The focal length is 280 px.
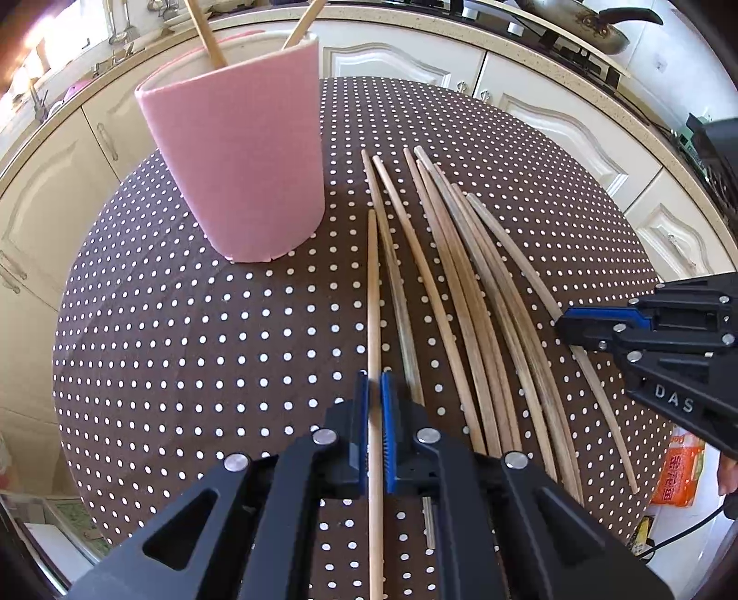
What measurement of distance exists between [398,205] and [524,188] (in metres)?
0.13

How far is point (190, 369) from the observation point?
0.12 metres

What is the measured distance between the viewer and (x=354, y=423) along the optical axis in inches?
3.40

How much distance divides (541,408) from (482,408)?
0.04 m

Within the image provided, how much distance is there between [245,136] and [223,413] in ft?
0.40

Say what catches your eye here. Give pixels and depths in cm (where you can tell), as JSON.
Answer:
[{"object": "round table", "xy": [193, 351], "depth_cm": 12.9}, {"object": "pan", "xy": [595, 27]}, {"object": "pink cup", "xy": [244, 158], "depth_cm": 9.2}, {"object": "loose chopsticks", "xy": [465, 296], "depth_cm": 15.3}]

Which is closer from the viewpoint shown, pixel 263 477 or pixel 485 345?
pixel 263 477

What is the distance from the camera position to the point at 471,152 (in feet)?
0.72

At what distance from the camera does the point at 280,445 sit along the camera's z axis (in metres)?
0.12

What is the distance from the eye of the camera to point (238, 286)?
0.15 metres

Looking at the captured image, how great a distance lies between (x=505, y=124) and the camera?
0.852 ft

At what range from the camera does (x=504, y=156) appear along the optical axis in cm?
22.4

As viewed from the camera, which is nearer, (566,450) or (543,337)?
(566,450)

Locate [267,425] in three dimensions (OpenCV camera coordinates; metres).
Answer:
(-0.048, 0.054, 0.118)

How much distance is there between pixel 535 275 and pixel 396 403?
0.13 meters

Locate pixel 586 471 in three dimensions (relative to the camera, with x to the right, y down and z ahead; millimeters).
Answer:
(131, 100, 114)

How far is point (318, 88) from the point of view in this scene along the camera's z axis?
0.307ft

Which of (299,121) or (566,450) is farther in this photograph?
(566,450)
